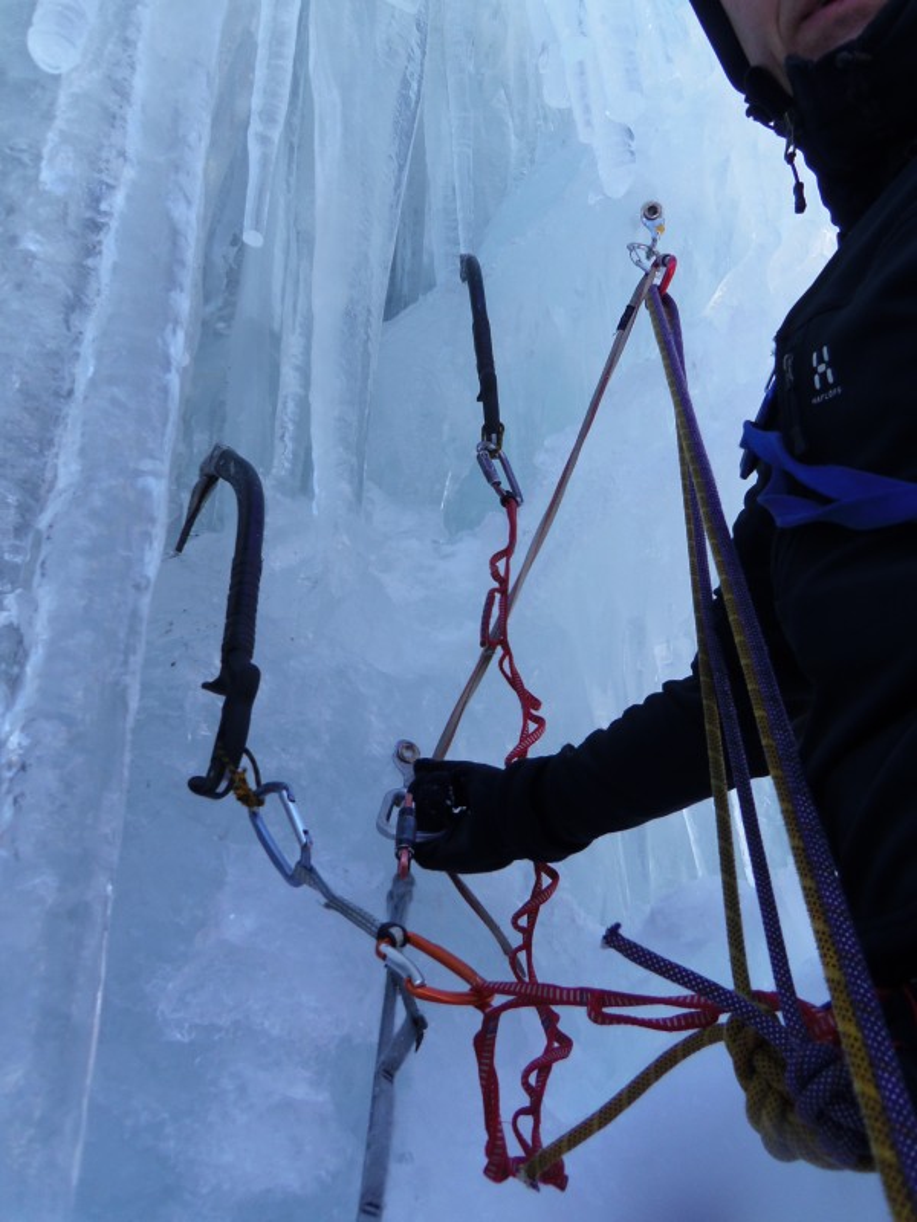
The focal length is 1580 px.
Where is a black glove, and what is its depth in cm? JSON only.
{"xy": [480, 816], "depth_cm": 172.1}
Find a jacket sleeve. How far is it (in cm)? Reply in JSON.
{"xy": [644, 738], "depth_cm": 165.5}
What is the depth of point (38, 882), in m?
1.500
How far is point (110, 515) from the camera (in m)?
1.665
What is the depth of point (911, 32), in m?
1.366
